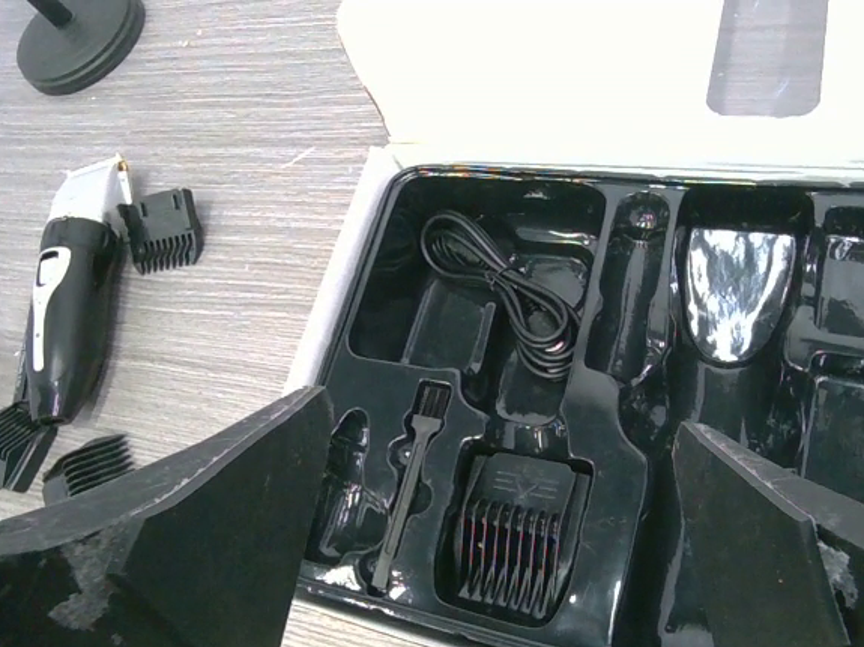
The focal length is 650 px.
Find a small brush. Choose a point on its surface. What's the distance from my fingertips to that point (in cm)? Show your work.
Where the fingertips would meet: pixel (490, 436), depth ≈ 14.9 cm
Small brush: pixel (432, 394), depth ≈ 26.3 cm
Ahead = object depth - fingertip depth = 26.3 - 14.9 = 11.4 cm
Right of the fingertips ≈ -2.6 cm
Down from the fingertips ≈ -0.4 cm
Distance = √(ahead² + right² + down²) = √(11.4² + (-2.6)² + (-0.4)²) = 11.7 cm
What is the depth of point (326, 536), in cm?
25.5
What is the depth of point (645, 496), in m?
0.227
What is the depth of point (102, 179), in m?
0.410
